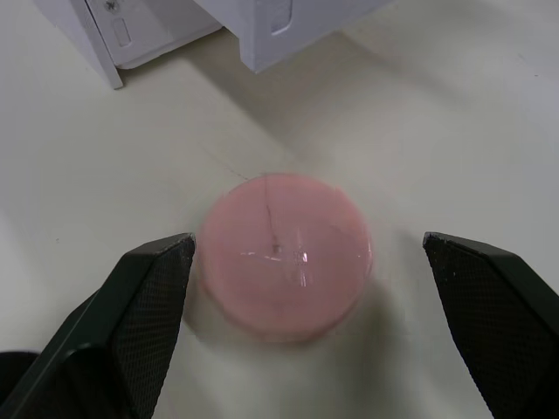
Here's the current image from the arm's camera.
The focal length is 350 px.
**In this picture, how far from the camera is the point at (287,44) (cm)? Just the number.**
8.0

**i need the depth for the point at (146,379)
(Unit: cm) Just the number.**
6.6

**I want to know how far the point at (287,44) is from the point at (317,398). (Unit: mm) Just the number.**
94

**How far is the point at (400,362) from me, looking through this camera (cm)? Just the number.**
10.2

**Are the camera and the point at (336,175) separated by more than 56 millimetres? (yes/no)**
Yes.

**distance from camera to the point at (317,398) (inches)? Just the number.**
3.8

